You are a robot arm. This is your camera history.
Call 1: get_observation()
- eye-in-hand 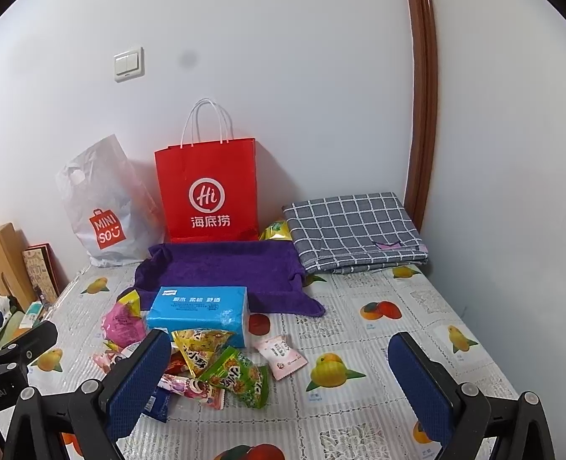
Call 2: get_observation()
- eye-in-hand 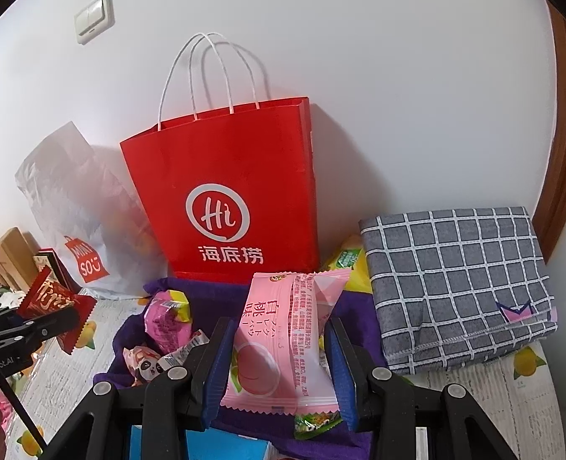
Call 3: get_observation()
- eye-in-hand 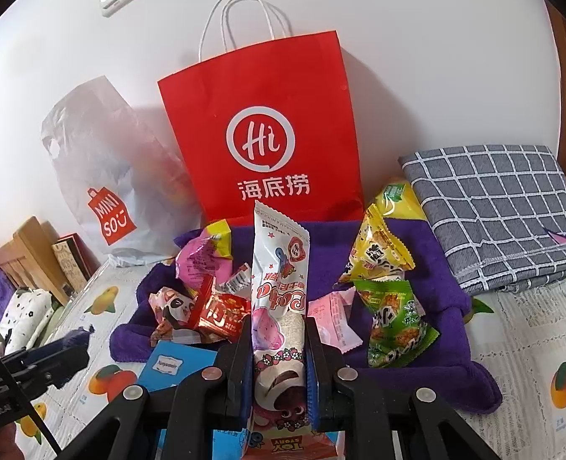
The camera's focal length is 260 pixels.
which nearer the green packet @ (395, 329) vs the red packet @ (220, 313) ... The green packet.
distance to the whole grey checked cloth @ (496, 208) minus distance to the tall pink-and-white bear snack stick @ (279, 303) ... 6 in.
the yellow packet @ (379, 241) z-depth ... 9 in.
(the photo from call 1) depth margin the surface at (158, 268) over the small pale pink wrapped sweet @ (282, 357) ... 8 in.
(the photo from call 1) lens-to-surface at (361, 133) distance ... 26 in.
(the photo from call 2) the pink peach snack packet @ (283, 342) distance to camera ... 4 in.
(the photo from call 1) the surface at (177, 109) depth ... 23 in.
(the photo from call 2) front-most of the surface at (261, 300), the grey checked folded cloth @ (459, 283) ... The surface at (261, 300).
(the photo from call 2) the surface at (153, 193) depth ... 12 in.
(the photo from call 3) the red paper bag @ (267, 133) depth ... 11 in.
